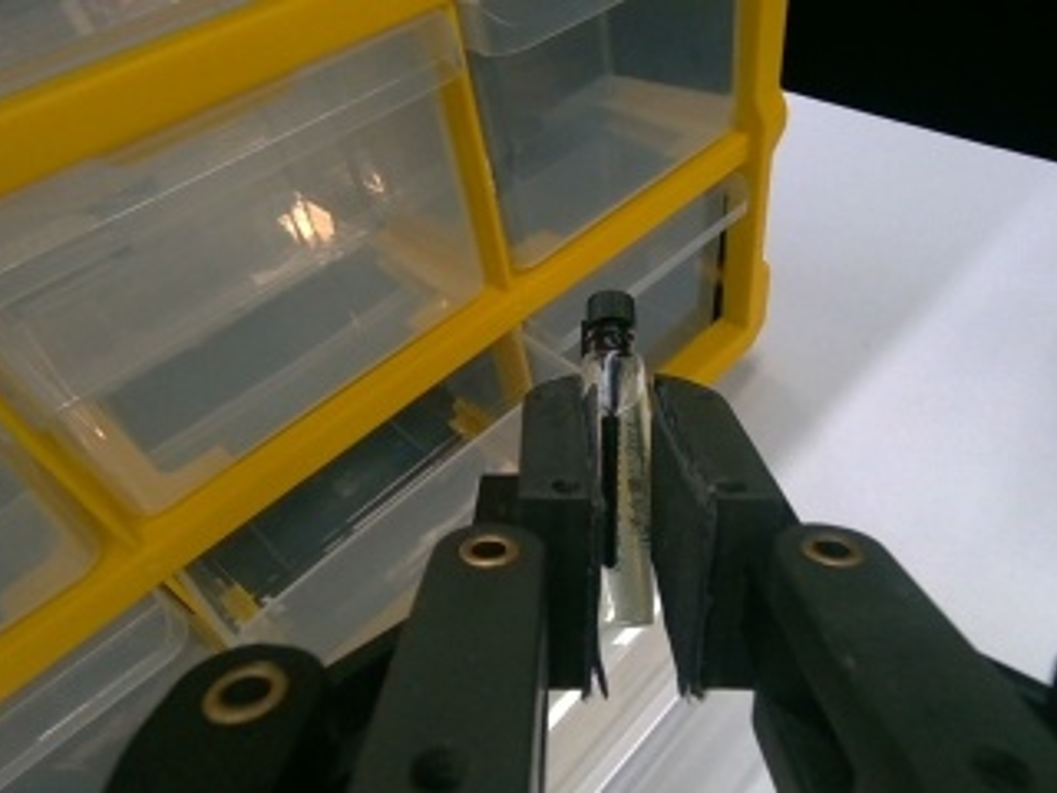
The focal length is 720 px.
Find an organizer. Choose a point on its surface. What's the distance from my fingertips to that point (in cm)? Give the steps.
Where the fingertips would meet: at (607, 444), depth ≈ 11.4 cm
Organizer: at (173, 292), depth ≈ 15.4 cm
Ahead = object depth - fingertip depth = 15.4 - 11.4 = 4.0 cm
Right of the fingertips ≈ -9.0 cm
Down from the fingertips ≈ -3.0 cm
Straight-line distance = √(ahead² + right² + down²) = √(4.0² + (-9.0)² + (-3.0)²) = 10.3 cm
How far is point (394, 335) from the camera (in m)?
0.205
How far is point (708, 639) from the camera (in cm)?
8.1
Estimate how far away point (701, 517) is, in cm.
8.0
